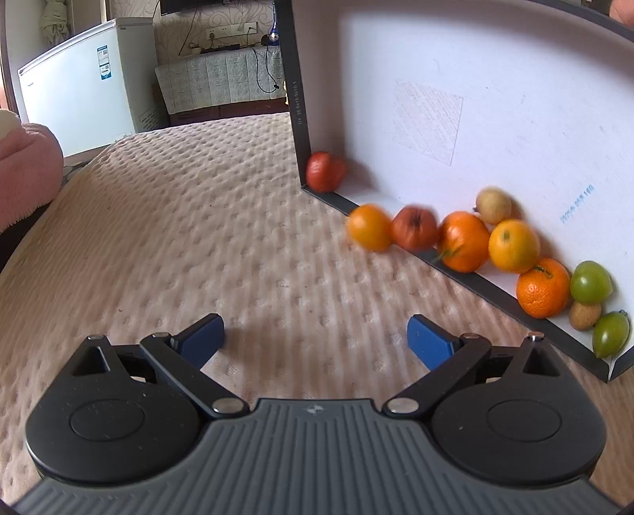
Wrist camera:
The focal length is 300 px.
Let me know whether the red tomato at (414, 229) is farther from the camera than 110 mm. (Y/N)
Y
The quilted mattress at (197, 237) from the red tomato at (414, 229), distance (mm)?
The vector from the quilted mattress at (197, 237) to the red tomato at (414, 229) has a length of 160 mm.
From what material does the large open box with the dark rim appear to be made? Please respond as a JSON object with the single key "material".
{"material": "cardboard"}
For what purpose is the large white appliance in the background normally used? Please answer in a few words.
Keeping food frozen or cold
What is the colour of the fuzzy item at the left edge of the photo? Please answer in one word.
Pink
